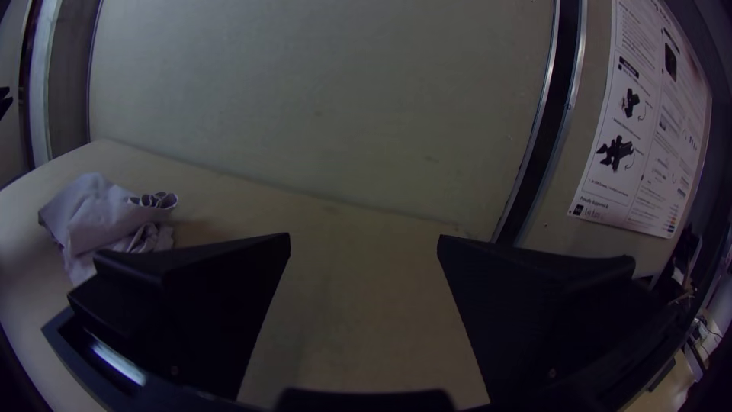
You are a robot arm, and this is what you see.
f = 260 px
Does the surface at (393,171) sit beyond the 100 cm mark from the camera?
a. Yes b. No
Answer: b.
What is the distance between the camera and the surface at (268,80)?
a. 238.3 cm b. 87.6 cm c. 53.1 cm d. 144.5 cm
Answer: c.
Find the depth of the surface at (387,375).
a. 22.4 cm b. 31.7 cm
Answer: a.
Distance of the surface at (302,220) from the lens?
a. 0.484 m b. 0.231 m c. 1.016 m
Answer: a.
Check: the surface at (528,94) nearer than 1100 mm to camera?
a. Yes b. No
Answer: a.
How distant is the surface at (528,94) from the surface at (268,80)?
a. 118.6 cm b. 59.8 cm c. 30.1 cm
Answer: b.
